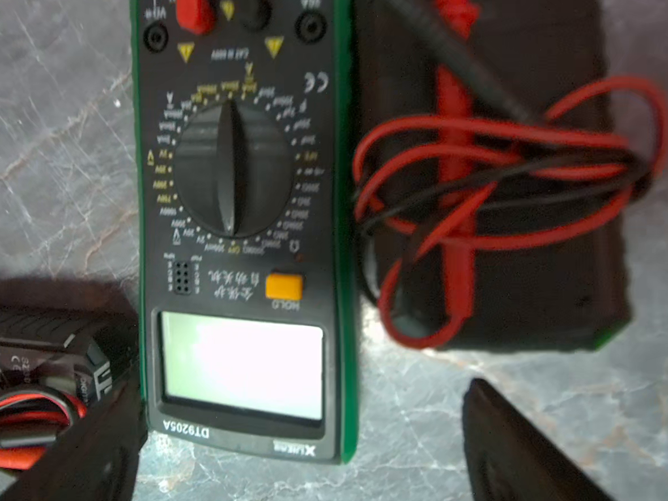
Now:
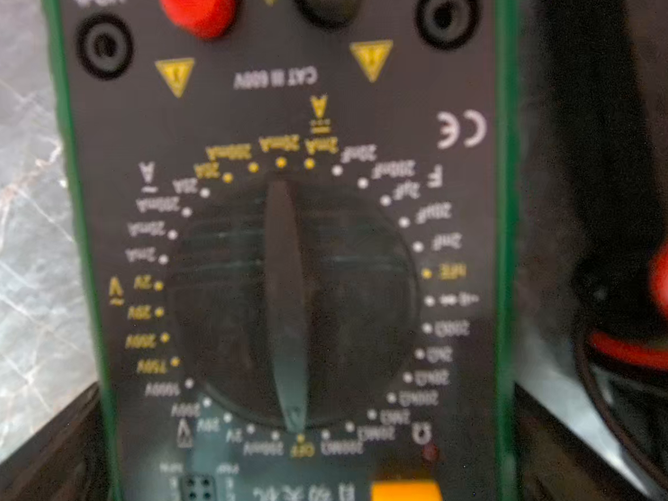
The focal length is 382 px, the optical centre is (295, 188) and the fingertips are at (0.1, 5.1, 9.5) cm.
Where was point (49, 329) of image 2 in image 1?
[99, 188]
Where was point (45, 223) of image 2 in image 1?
[104, 125]
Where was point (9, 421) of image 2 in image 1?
[72, 243]
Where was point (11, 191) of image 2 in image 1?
[89, 106]
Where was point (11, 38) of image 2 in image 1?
[98, 22]
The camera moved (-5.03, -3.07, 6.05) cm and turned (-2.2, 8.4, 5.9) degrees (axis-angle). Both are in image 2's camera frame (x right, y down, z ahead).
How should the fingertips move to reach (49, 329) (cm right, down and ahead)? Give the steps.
Match in image 1: (99, 188)
Lens distortion: small
Corrected for the turn = (99, 188) rotated by (2.2, -8.4, -5.9) degrees = (22, 198)
Parallax in y = 198 - 329 = -131 px
Pixels from centre = 198 - 188 = 10 px
Depth = (focal length · move down - pixels from centre · move ahead) / parallax = (382 · (-3.07) - 10 · 6.05) / (-131) = (-1172.74 - 60.5) / (-131) = -1233.24 / (-131) = 9.4 cm
Right of the camera ≈ -6.1 cm
Down from the camera ≈ 3.3 cm
Offset = (right, down, depth) - fingertips = (-6.1, 3.3, 9.4) - (0.1, 5.1, 9.5) = (-6.2, -1.8, -0.1) cm
Between the fingers? no
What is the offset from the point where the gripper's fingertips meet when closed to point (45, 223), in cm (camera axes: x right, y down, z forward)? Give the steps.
Match in image 1: (104, 125)
Lens distortion: small, but non-square pixels can throw off triangulation
Estimated depth ≈ 9.7 cm
Right of the camera = (x - centre x) · depth / focal length = (45 - 295) · 9.7 / 382 = -6.3 cm
Down from the camera = (y - centre y) · depth / focal length = (223 - 188) · 9.7 / 382 = 0.9 cm
Offset = (right, down, depth) - fingertips = (-6.3, 0.9, 9.7) - (0.1, 5.1, 9.5) = (-6.4, -4.2, 0.2) cm
Between the fingers? no
